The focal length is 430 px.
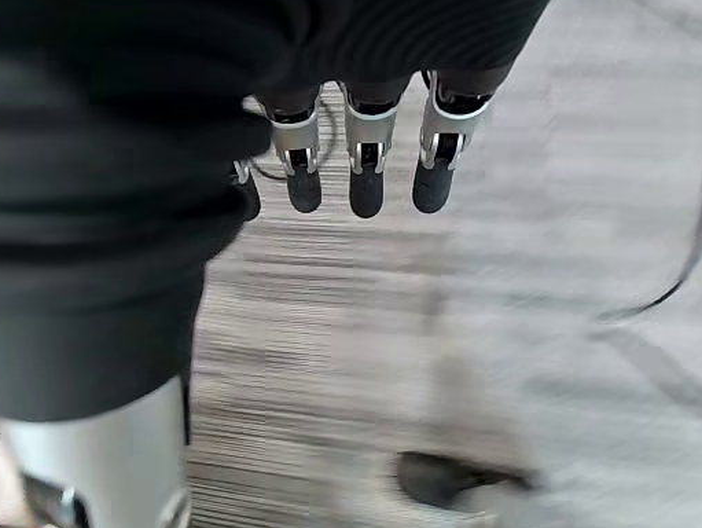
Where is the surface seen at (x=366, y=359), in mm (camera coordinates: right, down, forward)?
(21, 133, 596)

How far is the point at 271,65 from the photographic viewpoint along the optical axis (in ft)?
0.204

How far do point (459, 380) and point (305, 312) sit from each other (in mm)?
229

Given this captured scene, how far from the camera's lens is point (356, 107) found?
0.514ft

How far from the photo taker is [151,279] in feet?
0.202

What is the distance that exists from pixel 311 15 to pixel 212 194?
0.029m

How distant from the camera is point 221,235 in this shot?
0.068m

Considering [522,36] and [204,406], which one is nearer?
[522,36]

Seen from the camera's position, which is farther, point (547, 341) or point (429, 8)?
point (547, 341)

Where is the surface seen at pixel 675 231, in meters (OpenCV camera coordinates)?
(0.424, -0.042, 0.592)

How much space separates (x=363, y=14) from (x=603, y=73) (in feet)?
2.344

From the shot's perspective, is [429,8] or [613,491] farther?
[613,491]

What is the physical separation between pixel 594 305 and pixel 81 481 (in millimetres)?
632

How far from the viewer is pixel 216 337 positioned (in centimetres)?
62.6

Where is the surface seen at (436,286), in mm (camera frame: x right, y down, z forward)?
(118, 32, 609)

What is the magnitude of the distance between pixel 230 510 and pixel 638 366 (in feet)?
1.849

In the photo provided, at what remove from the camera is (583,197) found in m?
0.614

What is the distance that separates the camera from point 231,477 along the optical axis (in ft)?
1.906

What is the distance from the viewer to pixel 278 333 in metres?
0.617

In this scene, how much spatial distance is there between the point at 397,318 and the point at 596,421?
27.5 cm

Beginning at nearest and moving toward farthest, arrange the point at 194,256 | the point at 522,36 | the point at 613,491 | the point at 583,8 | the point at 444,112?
the point at 194,256
the point at 522,36
the point at 444,112
the point at 613,491
the point at 583,8

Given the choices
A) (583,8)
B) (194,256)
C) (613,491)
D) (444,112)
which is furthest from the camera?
(583,8)

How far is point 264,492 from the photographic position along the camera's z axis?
1.875 feet
